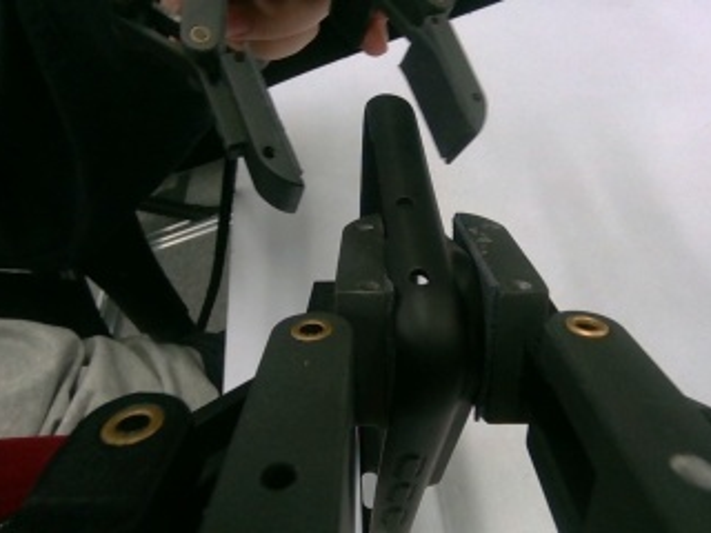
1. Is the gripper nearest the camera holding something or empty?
Holding a black object
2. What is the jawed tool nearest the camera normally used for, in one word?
Gripping
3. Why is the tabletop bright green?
It isn't green; it's white.
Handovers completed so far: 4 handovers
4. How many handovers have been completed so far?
So far, 4 handovers have been completed.
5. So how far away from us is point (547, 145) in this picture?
~33.5 centimeters
